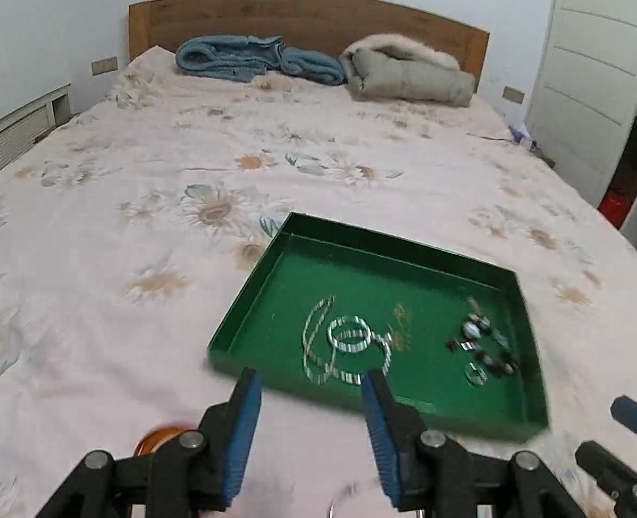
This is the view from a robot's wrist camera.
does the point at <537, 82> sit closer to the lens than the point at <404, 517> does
no
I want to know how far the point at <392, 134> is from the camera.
The distance from the camera to the point at <392, 134> is 840 millimeters.
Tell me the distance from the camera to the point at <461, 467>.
The point at <461, 467> appears at a camera distance of 61 millimeters.
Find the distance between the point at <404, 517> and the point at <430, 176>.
The real-world distance between the point at <404, 517> and the point at <430, 176> is approximately 604 millimeters.
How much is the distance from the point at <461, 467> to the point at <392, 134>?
The distance separating the point at <461, 467> and the point at <392, 134> is roughly 888 millimeters.
